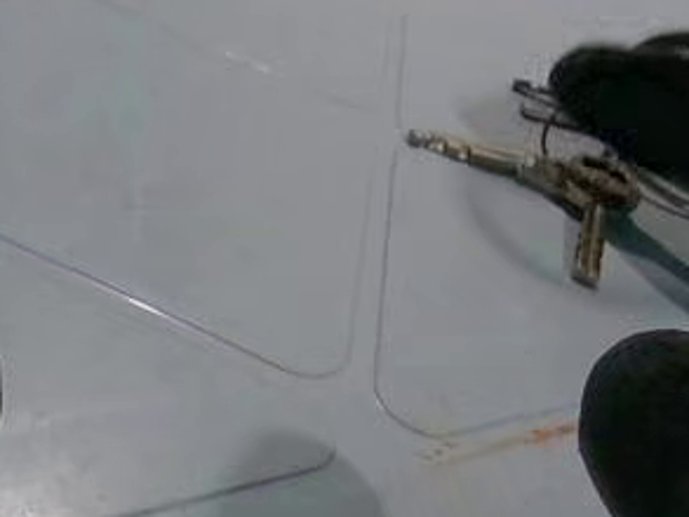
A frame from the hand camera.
- I want the one farther from the camera, the spot at pixel (229, 497) or the spot at pixel (57, 3). Use a full sentence.
- Of the two, the spot at pixel (229, 497) and the spot at pixel (57, 3), the farther is the spot at pixel (57, 3).
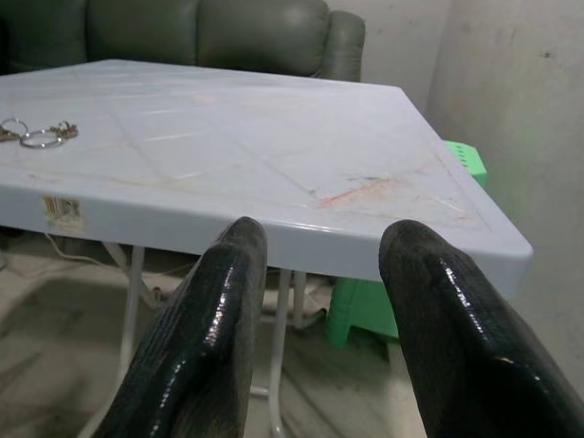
- I want the one farther from the camera, the spot at pixel (470, 214) or the spot at pixel (541, 18). Use a full sentence.
- Of the two, the spot at pixel (470, 214) and the spot at pixel (541, 18), the farther is the spot at pixel (541, 18).
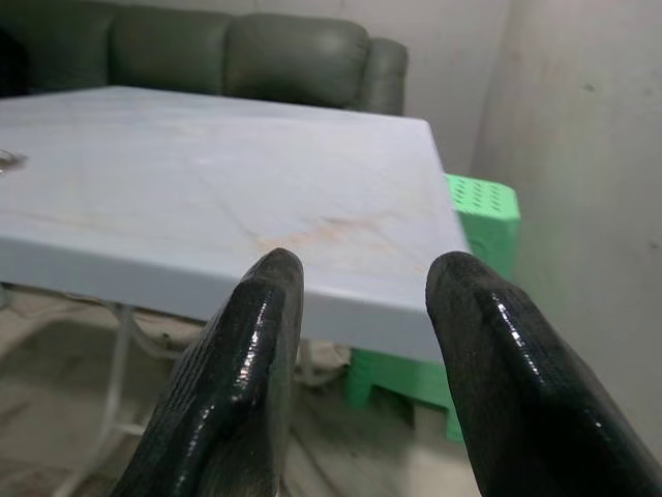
- I want the one farther from the camera, the spot at pixel (459, 192) or the spot at pixel (98, 262). Use a full sentence.
- Of the two, the spot at pixel (459, 192) and the spot at pixel (98, 262), the farther is the spot at pixel (459, 192).
